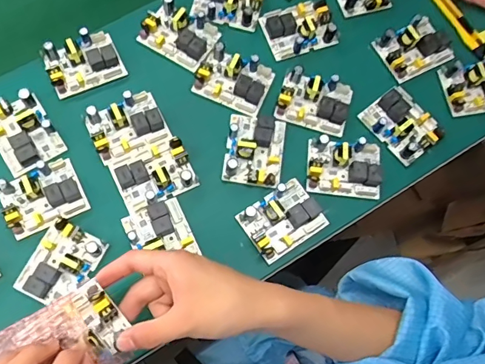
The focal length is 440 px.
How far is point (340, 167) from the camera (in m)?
0.463
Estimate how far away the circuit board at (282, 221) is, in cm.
45.9
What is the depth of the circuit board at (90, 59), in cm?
49.4
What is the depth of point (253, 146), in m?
0.465
